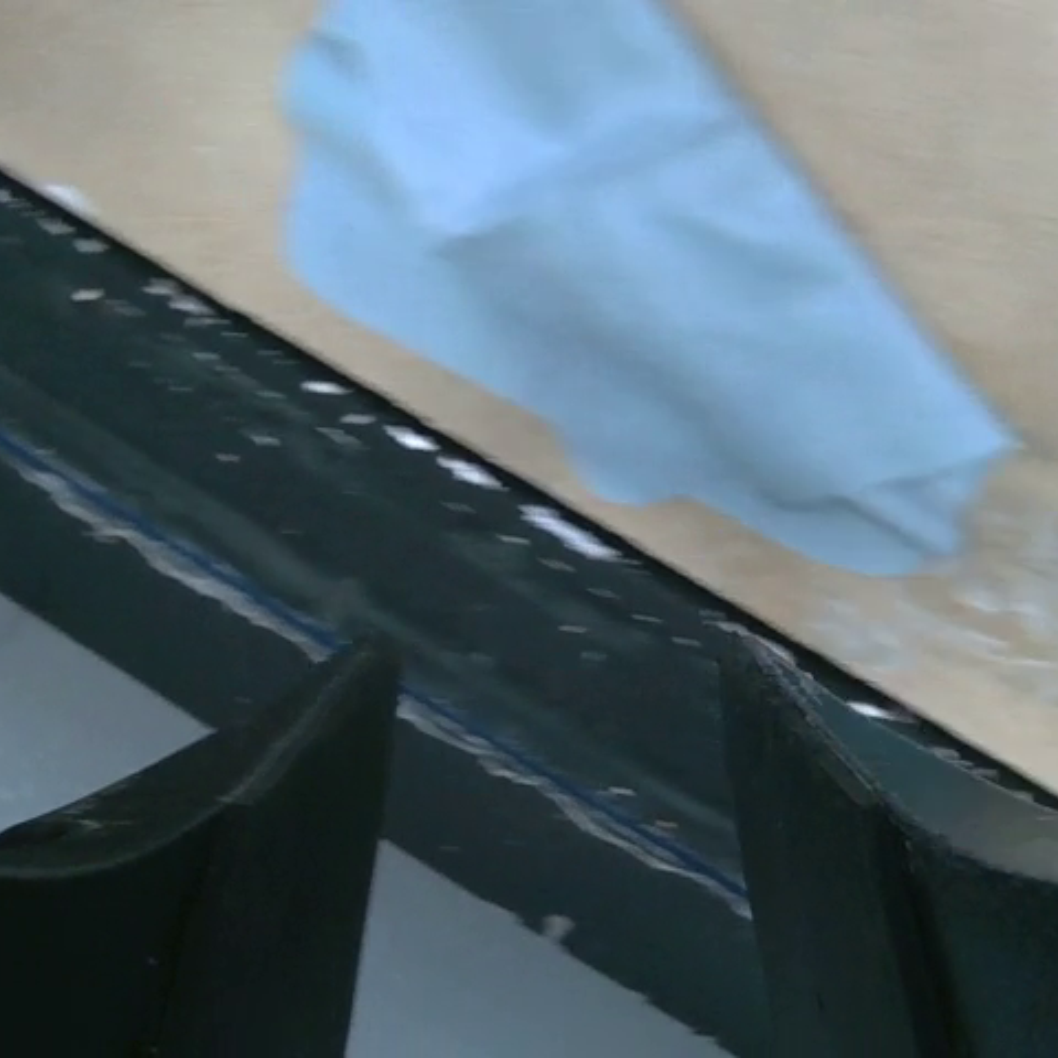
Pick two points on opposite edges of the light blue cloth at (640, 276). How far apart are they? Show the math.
Real span ≈ 6.4 cm
Edge pixels: (542, 416), (753, 117)
Span in pixels = sqrt((753 - 542)^2 + (416 - 117)^2) = 366 px
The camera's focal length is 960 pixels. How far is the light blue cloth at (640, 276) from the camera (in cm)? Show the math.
Distance = focal length * real span / span in pixels = 960 * 6.4 / 366 = 16.8 cm
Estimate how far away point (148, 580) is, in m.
0.23
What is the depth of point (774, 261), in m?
0.15
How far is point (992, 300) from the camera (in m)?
0.15
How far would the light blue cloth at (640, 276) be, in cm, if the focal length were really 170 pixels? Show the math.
Distance = focal length * real span / span in pixels = 170 * 6.4 / 366 = 3.0 cm
